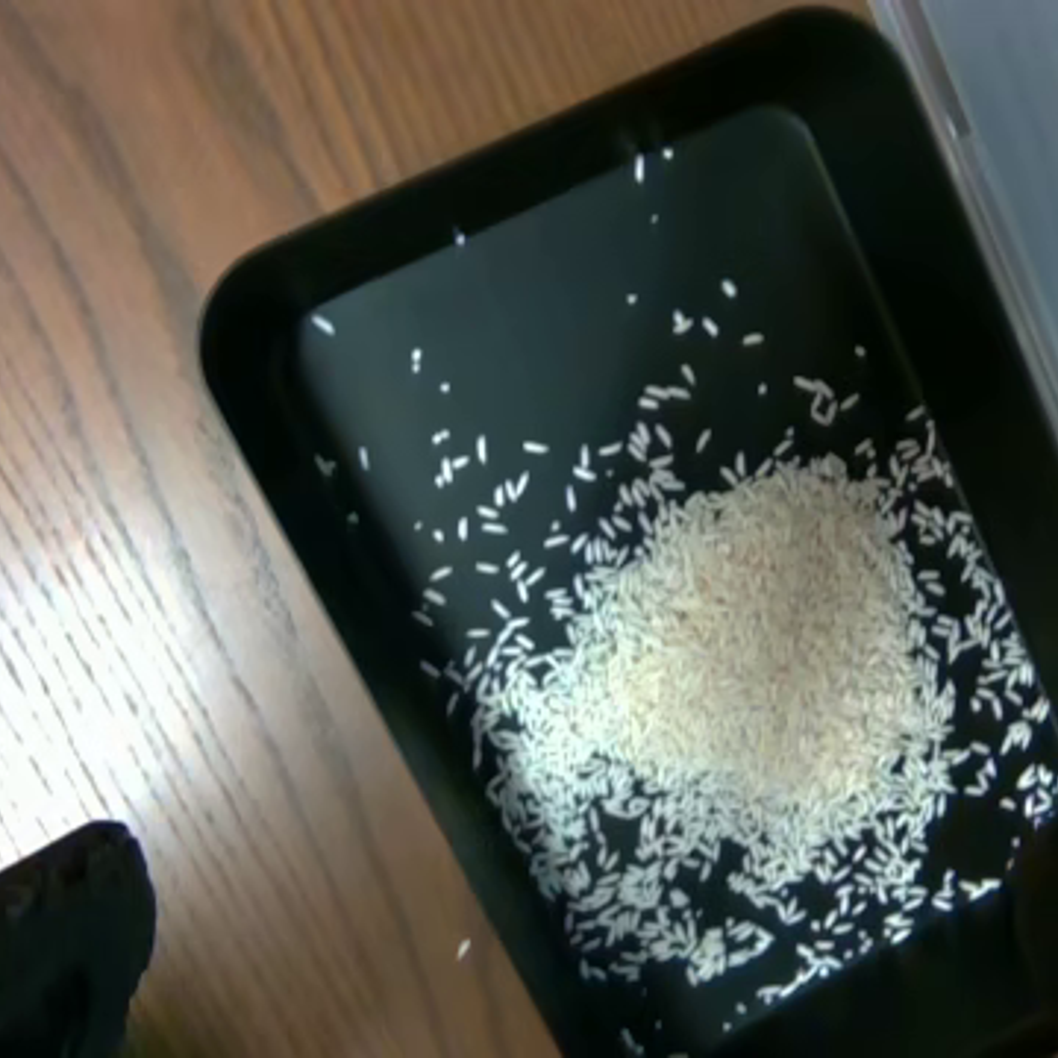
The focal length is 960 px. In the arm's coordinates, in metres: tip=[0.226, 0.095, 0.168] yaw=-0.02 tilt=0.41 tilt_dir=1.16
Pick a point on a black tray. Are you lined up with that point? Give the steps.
Black tray: pixel (794, 204)
Spot straight below the gripper: (472, 606)
Gap right in the image ≈ 0.091 m
Gap up in the image ≈ 0.113 m
Image right, in the arm's axes = (cos(yaw), sin(yaw)) = (cos(-0.02), sin(-0.02)) = (1.000, -0.020)
Image up, in the arm's axes = (-sin(yaw), cos(yaw)) = (0.020, 1.000)
Move = gap right × image right + gap up × image up = 0.091 × (1.000, -0.020) + 0.113 × (0.020, 1.000) = (0.093, 0.111) m
Target = tip + move = (0.226, 0.095) + (0.093, 0.111) = (0.319, 0.206) m
Length of the move = √(0.093² + 0.111²) = 0.145 m
Lined up (within 0.02 m)? 0.145 ≥ 0.02, so no
